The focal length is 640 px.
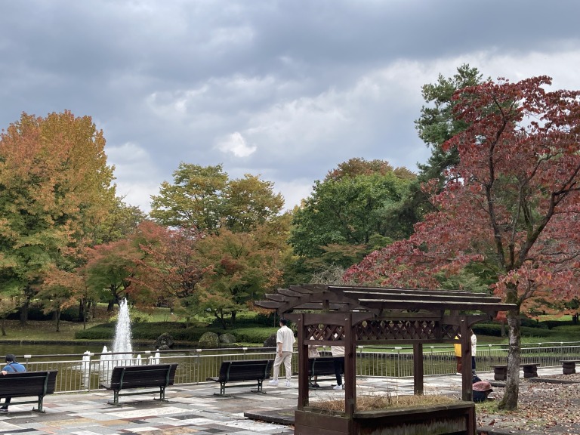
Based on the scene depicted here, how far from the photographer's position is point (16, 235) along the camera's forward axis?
1839 inches

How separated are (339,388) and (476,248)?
16.2ft

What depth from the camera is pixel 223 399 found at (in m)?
14.8

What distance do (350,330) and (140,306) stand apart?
38342 mm

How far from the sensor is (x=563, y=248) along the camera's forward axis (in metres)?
13.5

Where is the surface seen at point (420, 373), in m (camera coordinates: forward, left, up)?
(10.77, -2.19, -2.63)

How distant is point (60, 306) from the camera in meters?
47.0

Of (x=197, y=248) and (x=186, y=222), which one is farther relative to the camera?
(x=186, y=222)

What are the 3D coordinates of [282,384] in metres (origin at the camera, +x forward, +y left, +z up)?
(17.81, 0.20, -4.66)

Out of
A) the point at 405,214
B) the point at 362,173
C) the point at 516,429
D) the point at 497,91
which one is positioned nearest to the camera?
the point at 516,429

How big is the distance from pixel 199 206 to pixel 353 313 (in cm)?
4774

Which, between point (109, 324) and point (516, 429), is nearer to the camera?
point (516, 429)

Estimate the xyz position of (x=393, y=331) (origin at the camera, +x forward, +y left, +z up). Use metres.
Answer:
(9.50, -1.54, -1.69)

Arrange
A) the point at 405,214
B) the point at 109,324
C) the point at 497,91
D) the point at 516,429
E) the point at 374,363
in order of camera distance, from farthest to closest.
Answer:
the point at 109,324 > the point at 405,214 > the point at 374,363 > the point at 497,91 > the point at 516,429

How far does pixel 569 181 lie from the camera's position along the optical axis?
12906 mm

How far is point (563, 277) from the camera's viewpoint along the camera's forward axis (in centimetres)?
1209

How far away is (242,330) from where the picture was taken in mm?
43125

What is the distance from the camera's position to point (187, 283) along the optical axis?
43562 millimetres

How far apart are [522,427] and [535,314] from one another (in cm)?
3422

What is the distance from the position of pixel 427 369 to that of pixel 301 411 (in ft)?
45.5

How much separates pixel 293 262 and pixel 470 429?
120 feet

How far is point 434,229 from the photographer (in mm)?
14047
